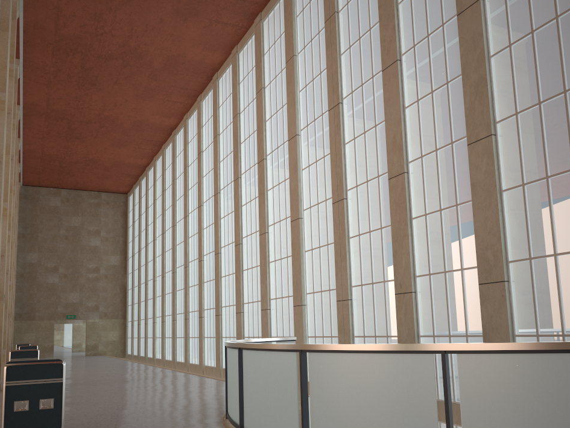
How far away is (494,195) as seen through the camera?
12.6m

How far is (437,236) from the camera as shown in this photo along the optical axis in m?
14.4

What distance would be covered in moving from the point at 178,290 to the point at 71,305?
22.0m

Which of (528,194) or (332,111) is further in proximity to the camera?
(332,111)

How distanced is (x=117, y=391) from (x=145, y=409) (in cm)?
542

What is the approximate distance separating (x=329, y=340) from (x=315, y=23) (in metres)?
12.4

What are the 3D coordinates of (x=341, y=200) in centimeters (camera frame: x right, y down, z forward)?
(197, -48, 1878)

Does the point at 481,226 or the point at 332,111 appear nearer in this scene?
the point at 481,226

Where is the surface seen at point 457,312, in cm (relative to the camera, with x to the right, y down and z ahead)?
(443, 252, 1353)

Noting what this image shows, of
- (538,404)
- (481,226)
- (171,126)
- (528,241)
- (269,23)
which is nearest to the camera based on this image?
(538,404)

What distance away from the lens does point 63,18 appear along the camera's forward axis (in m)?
26.9

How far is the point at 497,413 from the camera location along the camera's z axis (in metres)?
5.84

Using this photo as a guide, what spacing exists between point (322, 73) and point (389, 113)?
525 centimetres

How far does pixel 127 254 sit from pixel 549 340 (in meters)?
51.3

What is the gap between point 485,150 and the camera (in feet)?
42.6

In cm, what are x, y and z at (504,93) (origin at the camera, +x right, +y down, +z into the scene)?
(518, -282, 1282)

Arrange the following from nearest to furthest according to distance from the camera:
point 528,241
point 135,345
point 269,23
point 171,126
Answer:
point 528,241 → point 269,23 → point 171,126 → point 135,345

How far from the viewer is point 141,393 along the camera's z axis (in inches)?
699

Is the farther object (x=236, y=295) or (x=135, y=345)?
(x=135, y=345)

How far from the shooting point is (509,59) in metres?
12.8

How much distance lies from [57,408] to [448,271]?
9.75m

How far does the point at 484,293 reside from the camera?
12.6 metres

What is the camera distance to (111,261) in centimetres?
5694
